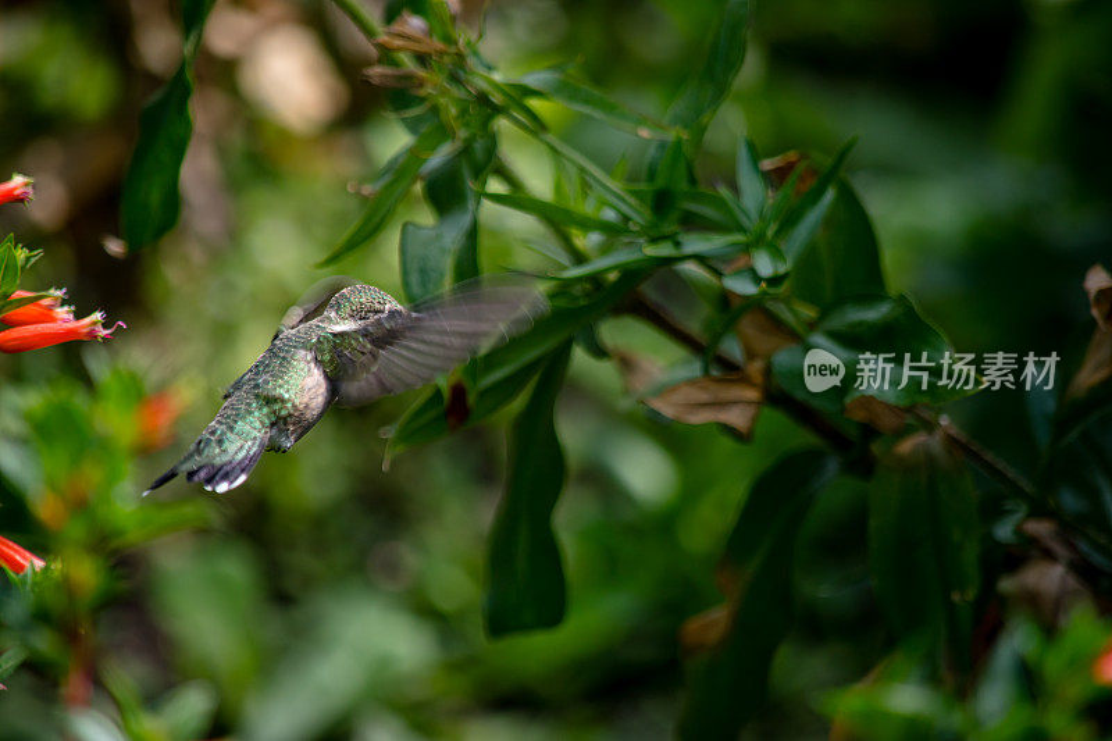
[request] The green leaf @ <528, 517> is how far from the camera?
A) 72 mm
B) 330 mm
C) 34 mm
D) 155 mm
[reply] B) 330 mm
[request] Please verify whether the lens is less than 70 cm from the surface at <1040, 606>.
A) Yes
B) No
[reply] A) Yes
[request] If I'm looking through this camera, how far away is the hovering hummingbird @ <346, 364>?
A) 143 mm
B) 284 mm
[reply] B) 284 mm
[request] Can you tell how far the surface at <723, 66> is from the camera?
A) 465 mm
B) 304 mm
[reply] B) 304 mm
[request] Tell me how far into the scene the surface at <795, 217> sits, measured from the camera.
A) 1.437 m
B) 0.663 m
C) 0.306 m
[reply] C) 0.306 m
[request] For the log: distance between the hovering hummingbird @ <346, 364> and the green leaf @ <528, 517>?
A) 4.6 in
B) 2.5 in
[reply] B) 2.5 in
